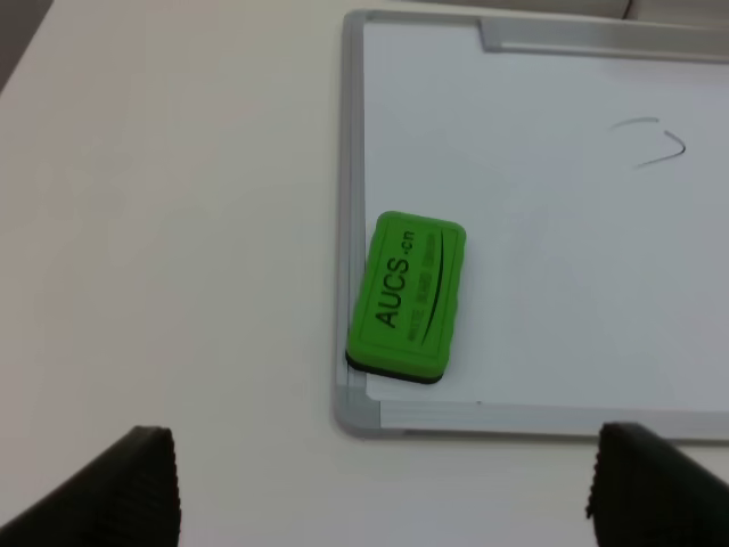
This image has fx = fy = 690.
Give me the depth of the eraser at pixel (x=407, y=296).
About 407 mm
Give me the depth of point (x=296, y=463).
About 369 mm
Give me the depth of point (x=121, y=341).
About 402 mm
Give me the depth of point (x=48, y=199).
About 457 mm
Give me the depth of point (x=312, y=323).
About 418 mm
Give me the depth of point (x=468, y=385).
About 401 mm
